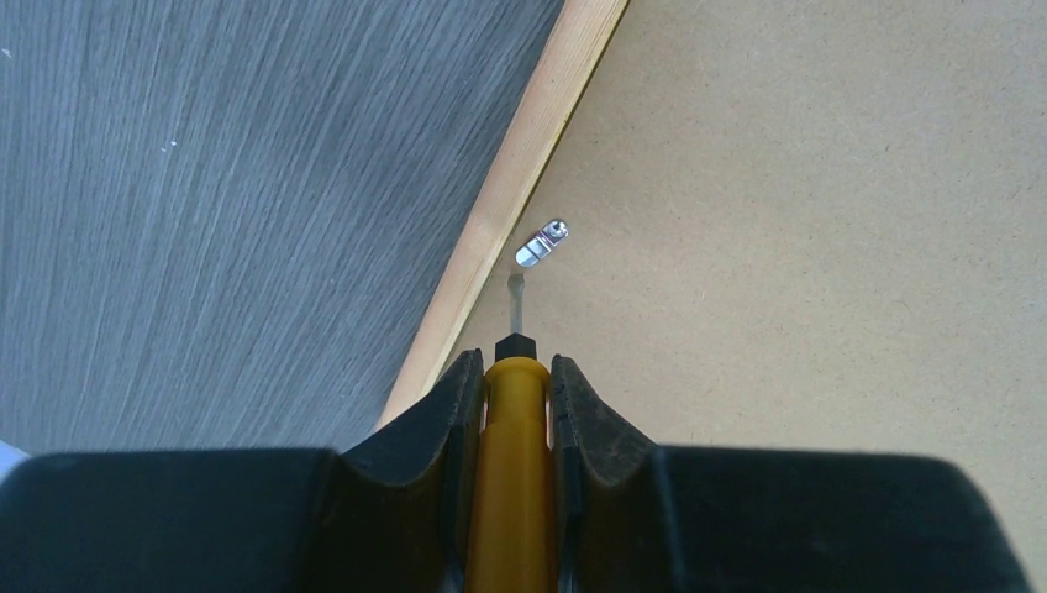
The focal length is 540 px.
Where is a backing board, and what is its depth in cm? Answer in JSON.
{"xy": [804, 247], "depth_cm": 17.4}
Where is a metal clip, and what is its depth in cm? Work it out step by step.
Position in the image: (545, 242)
Edges: (519, 264), (564, 223)
Apparent span = √((564 - 519)² + (264 - 223)²) = 61 px
Physical span ≈ 2.3 cm
Depth = focal length · physical span / apparent span = 540 · 2.3 / 61 = 20.4 cm
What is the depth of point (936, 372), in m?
0.185
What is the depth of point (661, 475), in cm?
3.6
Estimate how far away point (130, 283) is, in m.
0.257
